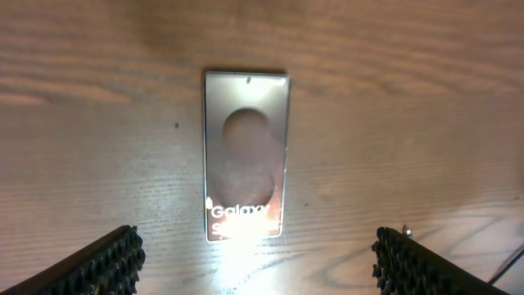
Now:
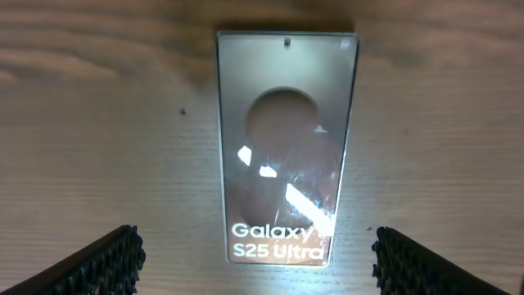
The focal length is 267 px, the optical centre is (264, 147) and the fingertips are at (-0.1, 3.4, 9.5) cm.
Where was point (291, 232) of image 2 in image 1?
[254, 209]
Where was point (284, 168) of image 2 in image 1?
[249, 162]
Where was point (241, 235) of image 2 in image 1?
[218, 216]
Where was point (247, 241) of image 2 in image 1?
[222, 220]
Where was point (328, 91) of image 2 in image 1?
[274, 109]
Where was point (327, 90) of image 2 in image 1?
[273, 109]
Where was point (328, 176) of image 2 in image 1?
[278, 166]
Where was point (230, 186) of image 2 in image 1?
[210, 178]
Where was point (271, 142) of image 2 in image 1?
[240, 144]
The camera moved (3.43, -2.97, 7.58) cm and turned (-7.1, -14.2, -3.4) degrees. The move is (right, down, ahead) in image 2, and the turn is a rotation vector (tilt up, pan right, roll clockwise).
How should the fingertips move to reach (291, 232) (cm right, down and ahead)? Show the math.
In image 1: (254, 209)
Lens distortion: small
With the camera's turn undone = (254, 209) rotated by (7.1, 14.2, 3.4) degrees = (318, 177)
Shift in y = 177 - 232 = -55 px
Pixels from centre = 177 - 147 = 30 px
Depth = (focal length * move down - pixels from centre * move ahead) / shift = (267 * (-2.97) - 30 * 7.58) / (-55) = (-792.99 - 227.4) / (-55) = -1020.39 / (-55) = 18.6 cm
Right of the camera = (x - centre x) * depth / focal length = (291 - 264) * 18.6 / 267 = 1.9 cm
Down from the camera = (y - centre y) * depth / focal length = (232 - 147) * 18.6 / 267 = 5.9 cm
Offset = (right, down, depth) - fingertips = (1.9, 5.9, 18.6) - (-0.1, 3.4, 9.5) = (2.0, 2.5, 9.1) cm
If I closed now, would that point be between the fingertips? no
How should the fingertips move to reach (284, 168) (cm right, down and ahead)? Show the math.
In image 1: (249, 162)
Lens distortion: small
With the camera's turn undone = (249, 162) rotated by (7.1, 14.2, 3.4) degrees = (316, 130)
Shift in y = 130 - 168 = -38 px
Pixels from centre = 130 - 147 = -17 px
Depth = (focal length * move down - pixels from centre * move ahead) / shift = (267 * (-2.97) - (-17) * 7.58) / (-38) = (-792.99 - (-128.86)) / (-38) = -664.13 / (-38) = 17.5 cm
Right of the camera = (x - centre x) * depth / focal length = (284 - 264) * 17.5 / 267 = 1.3 cm
Down from the camera = (y - centre y) * depth / focal length = (168 - 147) * 17.5 / 267 = 1.4 cm
Offset = (right, down, depth) - fingertips = (1.3, 1.4, 17.5) - (-0.1, 3.4, 9.5) = (1.4, -2.0, 8.0) cm
If I closed now, would that point be between the fingertips? no
